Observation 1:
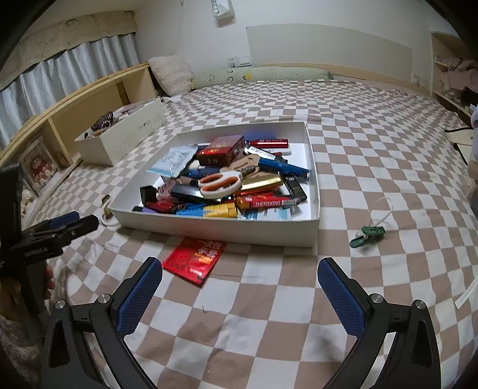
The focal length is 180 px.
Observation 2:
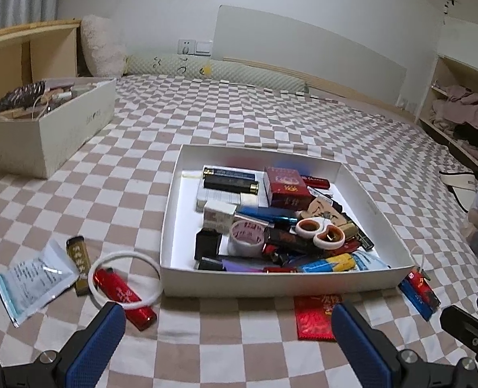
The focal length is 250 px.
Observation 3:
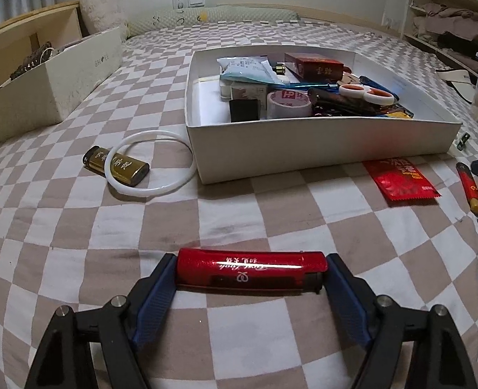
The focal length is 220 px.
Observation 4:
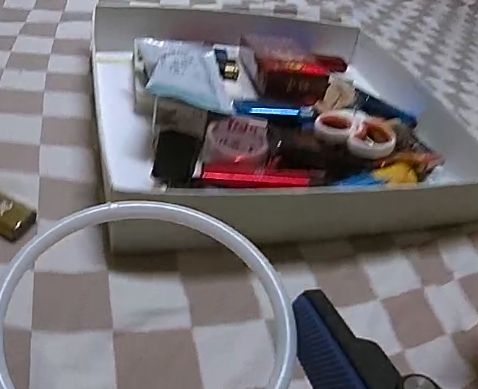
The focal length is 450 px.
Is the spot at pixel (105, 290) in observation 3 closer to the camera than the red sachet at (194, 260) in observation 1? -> yep
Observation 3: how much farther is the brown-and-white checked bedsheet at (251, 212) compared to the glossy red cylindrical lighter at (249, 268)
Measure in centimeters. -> 3.6 cm
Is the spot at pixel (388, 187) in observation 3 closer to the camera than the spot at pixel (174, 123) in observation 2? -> yep
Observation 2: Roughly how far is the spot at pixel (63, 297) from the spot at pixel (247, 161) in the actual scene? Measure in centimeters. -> 35.8 cm
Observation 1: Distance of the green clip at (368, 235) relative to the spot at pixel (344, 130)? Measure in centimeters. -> 34.0 cm
